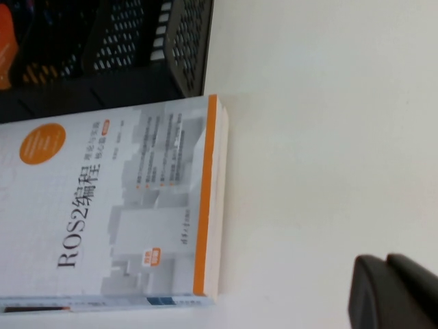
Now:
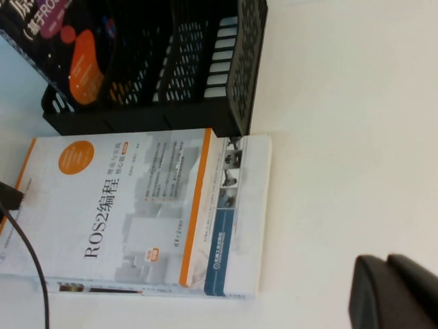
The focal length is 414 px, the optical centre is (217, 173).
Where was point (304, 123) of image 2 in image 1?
[265, 89]
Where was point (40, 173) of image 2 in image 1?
out of view
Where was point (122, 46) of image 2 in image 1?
[43, 16]
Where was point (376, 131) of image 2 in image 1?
[348, 91]
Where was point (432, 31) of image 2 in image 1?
out of view
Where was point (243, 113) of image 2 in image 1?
[191, 81]
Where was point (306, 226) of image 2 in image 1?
[273, 208]
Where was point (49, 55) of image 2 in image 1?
out of view
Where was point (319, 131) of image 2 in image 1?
[283, 97]
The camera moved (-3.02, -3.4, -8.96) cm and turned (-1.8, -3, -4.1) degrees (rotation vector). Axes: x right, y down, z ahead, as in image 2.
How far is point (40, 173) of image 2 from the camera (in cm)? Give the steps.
Match in image 1: out of view, so can't triangulate
Depth ≈ 54.9 cm
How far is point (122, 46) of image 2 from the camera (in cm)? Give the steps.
Match in image 1: (43, 16)
Lens distortion: small
Corrected for the turn = (43, 16) rotated by (1.8, 3, 4.1) degrees = (78, -7)
Shift in y = -7 − 46 = -53 px
Pixels from centre = -7 − 173 = -180 px
Depth = (focal length × move down − pixels from centre × move ahead) ÷ shift = (414 × (-3.4) − (-180) × (-8.96)) ÷ (-53) = (-1407.6 − 1612.8) ÷ (-53) = -3020.4 ÷ (-53) = 57.0 cm
